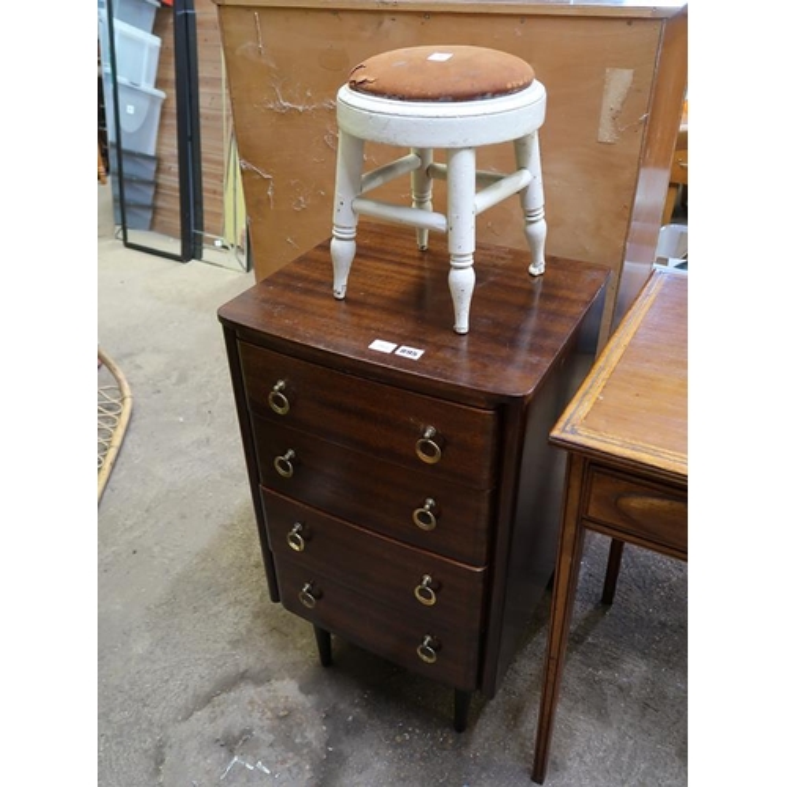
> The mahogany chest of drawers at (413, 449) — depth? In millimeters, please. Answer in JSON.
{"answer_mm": 1639}
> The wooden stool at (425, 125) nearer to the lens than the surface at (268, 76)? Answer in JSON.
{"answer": true}
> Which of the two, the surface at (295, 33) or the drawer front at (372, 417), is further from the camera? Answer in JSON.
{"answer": "surface at (295, 33)"}
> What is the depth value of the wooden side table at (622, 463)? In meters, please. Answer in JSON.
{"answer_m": 1.492}
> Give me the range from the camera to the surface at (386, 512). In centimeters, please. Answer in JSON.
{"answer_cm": 174.4}
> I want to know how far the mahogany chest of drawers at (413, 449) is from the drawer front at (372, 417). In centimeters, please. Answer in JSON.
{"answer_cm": 7.7}
